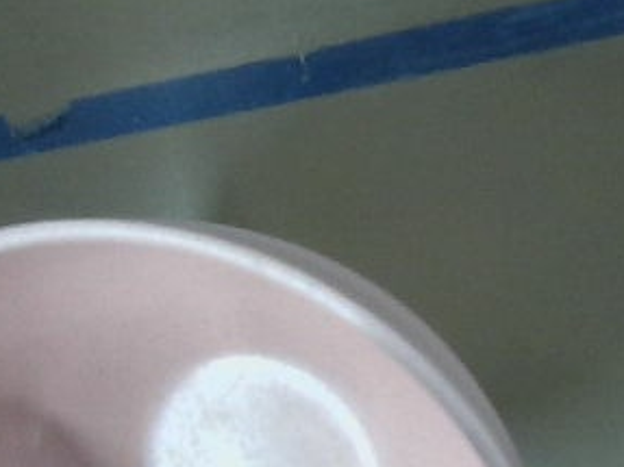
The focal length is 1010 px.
Of the point at [527, 159] and the point at [72, 174], the one with the larger depth is the point at [72, 174].
The real-world distance between the point at [520, 392] and the point at [3, 205] is approximately 4.9 in.
The distance between the lens and the point at [559, 64] is 7.7 in.
